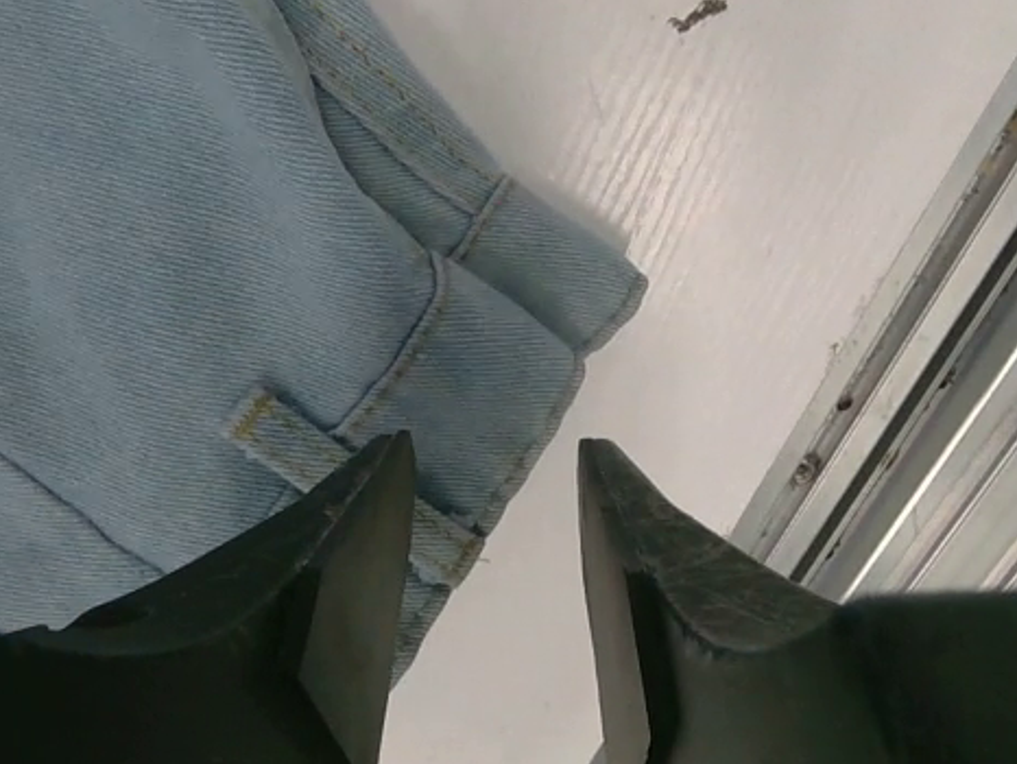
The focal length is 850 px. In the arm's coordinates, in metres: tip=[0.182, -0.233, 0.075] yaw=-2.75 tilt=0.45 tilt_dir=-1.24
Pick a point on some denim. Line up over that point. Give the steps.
Denim: at (108, 193)
Where the gripper would land: (490, 336)
Offset right in the image ≈ -0.083 m
Offset up in the image ≈ 0.031 m
Image right, in the arm's axes = (cos(yaw), sin(yaw)) = (cos(-2.75), sin(-2.75)) = (-0.924, -0.382)
Image up, in the arm's axes = (-sin(yaw), cos(yaw)) = (0.382, -0.924)
Move = offset right × image right + offset up × image up = -0.083 × (-0.924, -0.382) + 0.031 × (0.382, -0.924) = (0.089, 0.003) m
Target = tip + move = (0.182, -0.233) + (0.089, 0.003) = (0.271, -0.230) m
Length of the move = √(0.089² + 0.003²) = 0.089 m
Already lined up (within 0.02 m)? 0.089 ≥ 0.02, so no
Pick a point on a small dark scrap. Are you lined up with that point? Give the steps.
Small dark scrap: at (699, 12)
Where the gripper would land: (490, 336)
Offset right in the image ≈ 0.047 m
Offset up in the image ≈ 0.066 m
Image right, in the arm's axes = (cos(yaw), sin(yaw)) = (cos(-2.75), sin(-2.75)) = (-0.924, -0.382)
Image up, in the arm's axes = (-sin(yaw), cos(yaw)) = (0.382, -0.924)
Move = offset right × image right + offset up × image up = 0.047 × (-0.924, -0.382) + 0.066 × (0.382, -0.924) = (-0.018, -0.079) m
Target = tip + move = (0.182, -0.233) + (-0.018, -0.079) = (0.164, -0.312) m
Length of the move = √((-0.018)² + (-0.079)²) = 0.081 m
Lined up (within 0.02 m)? 0.081 ≥ 0.02, so no
